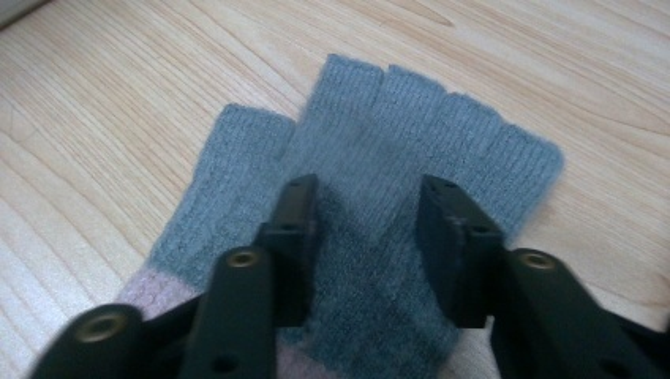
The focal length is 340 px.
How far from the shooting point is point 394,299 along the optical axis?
0.283 ft

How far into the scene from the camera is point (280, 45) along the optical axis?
0.490 feet

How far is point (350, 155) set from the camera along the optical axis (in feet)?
0.343

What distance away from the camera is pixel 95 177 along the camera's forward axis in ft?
0.403

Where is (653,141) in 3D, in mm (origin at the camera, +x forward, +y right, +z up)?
(127, 120, 18)

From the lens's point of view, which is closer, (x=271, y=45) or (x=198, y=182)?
(x=198, y=182)

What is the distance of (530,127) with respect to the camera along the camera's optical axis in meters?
0.131

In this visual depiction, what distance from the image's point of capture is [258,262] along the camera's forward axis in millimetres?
66

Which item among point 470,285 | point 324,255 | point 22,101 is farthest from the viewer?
point 22,101

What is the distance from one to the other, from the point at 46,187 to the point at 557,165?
0.593ft

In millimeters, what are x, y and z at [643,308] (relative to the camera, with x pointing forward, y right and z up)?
(103, 94, -36)

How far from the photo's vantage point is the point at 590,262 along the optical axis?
109 mm

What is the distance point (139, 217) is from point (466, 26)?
6.14 inches

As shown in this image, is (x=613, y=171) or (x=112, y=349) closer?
(x=112, y=349)

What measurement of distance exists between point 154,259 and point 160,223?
0.015 meters

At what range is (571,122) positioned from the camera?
0.131 metres

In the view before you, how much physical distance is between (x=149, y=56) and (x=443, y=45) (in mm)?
127
